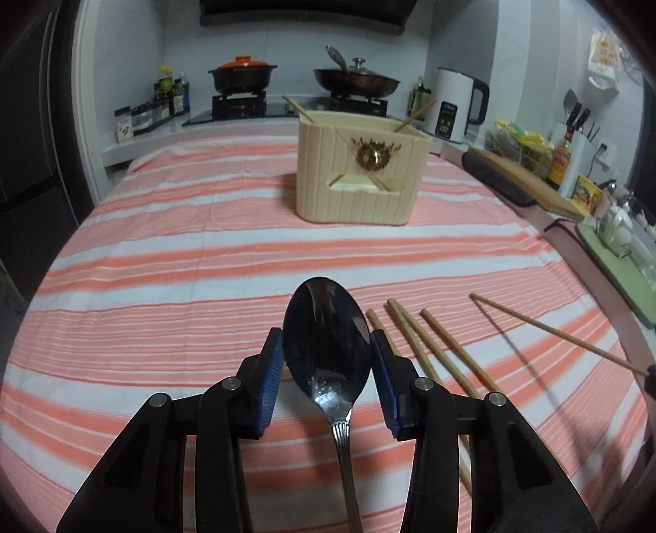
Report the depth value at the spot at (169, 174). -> Estimated at 16.5 inches.
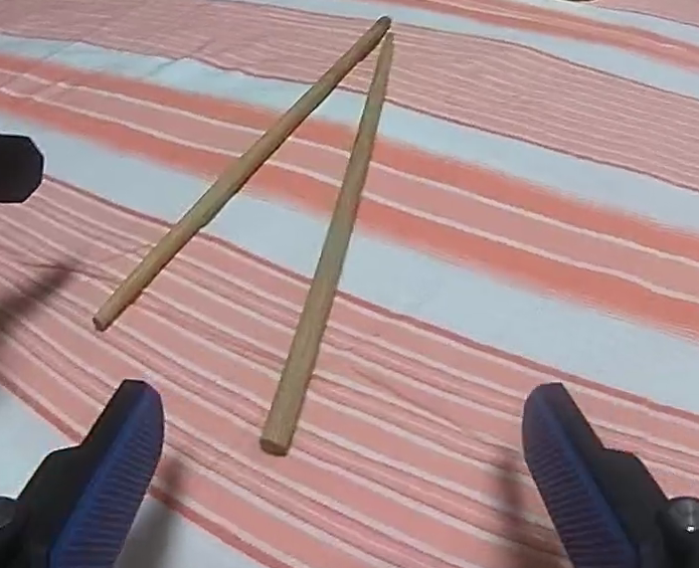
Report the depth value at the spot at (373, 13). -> Estimated at 13.2 inches.
